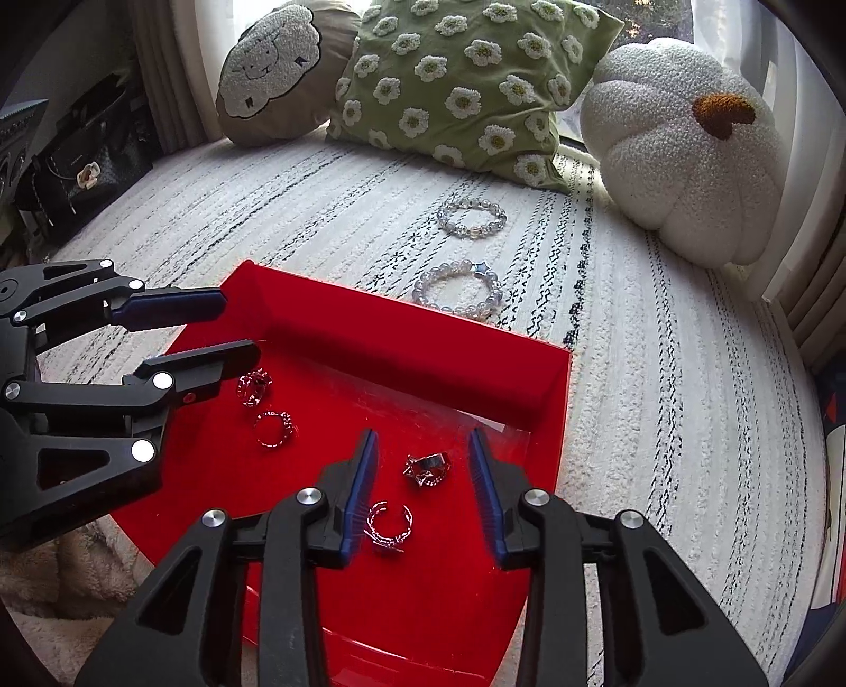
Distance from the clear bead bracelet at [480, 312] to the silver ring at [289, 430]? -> approximately 15.4 cm
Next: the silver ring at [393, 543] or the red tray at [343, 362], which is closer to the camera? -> the silver ring
